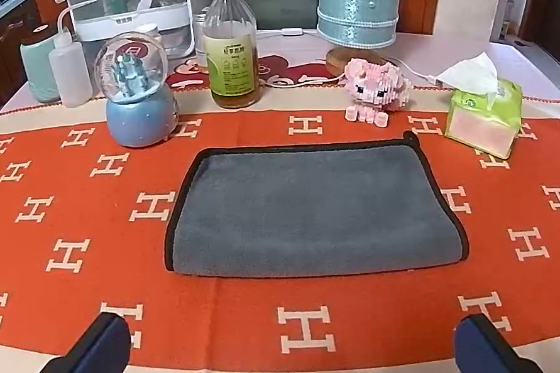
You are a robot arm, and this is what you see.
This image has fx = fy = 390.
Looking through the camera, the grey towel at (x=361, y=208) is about 408mm away.
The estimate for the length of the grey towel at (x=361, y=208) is 293mm.
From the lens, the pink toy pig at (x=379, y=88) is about 492mm away.
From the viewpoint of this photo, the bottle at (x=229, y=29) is 466mm away.
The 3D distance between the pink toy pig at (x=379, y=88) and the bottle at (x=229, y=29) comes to 215mm.
